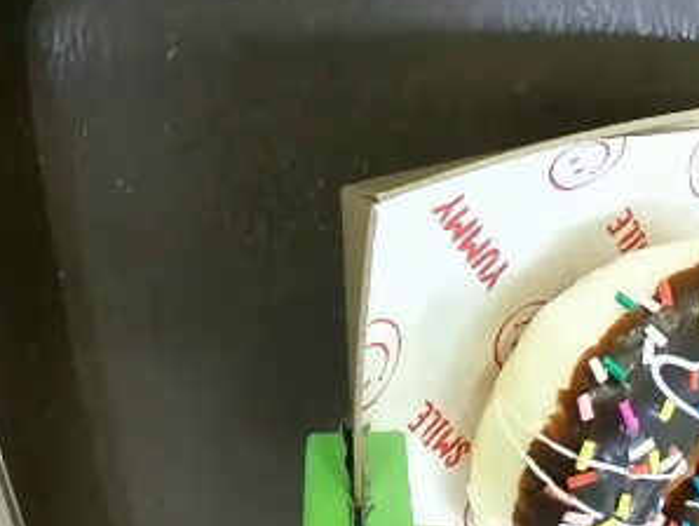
The real-world distance between pixel (418, 193) and the chocolate sprinkled donut at pixel (669, 435) is approximately 7.3 cm.
The camera is separated from the chocolate sprinkled donut at pixel (669, 435) by 15.8 cm.
The 3D distance between pixel (385, 17) and the paper-lined cardboard box at pixel (611, 177) comes to 6.4 cm.
The segment joining pixel (245, 456) and pixel (184, 207) has a length of 7.3 cm.
